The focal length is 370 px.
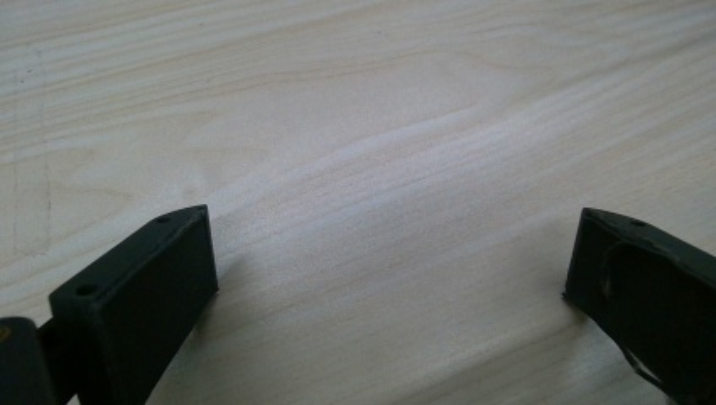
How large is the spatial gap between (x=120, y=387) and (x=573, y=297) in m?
0.106

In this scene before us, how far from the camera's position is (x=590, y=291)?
0.082 metres

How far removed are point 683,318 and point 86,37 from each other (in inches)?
7.96

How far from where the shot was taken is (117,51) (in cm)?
14.2

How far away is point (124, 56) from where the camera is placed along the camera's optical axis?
5.53 inches

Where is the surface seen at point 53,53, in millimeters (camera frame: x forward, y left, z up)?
(141, 118, 58)

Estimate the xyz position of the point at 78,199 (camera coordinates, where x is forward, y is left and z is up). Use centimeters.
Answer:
(11.5, 8.9, 0.1)

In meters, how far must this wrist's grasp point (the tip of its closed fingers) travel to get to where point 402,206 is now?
0.008

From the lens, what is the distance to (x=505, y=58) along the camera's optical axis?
140 millimetres

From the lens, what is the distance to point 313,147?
0.124m

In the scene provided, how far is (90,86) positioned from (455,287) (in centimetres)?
14.6

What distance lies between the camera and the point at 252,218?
0.113 meters

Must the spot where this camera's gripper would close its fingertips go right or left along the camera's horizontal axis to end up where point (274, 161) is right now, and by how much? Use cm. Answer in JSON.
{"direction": "left", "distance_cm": 3.7}

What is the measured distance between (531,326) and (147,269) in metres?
0.095

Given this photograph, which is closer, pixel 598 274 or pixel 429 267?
pixel 598 274

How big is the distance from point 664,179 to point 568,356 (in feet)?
0.226

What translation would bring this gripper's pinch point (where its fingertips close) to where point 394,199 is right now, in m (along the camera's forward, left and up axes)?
(0.002, -0.002, 0.008)

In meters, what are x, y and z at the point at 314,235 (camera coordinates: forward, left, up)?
(0.111, 0.013, -0.010)

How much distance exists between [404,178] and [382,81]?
41mm

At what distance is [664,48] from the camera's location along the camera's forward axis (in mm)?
141

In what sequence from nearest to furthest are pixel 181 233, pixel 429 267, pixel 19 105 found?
1. pixel 181 233
2. pixel 429 267
3. pixel 19 105

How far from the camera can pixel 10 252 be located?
0.108 meters

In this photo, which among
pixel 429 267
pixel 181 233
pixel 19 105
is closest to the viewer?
pixel 181 233

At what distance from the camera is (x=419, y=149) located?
0.123m

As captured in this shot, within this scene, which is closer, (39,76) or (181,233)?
(181,233)

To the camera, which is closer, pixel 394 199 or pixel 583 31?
pixel 394 199

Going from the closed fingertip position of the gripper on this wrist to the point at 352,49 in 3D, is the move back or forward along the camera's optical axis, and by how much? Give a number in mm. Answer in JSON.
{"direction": "forward", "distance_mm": 28}
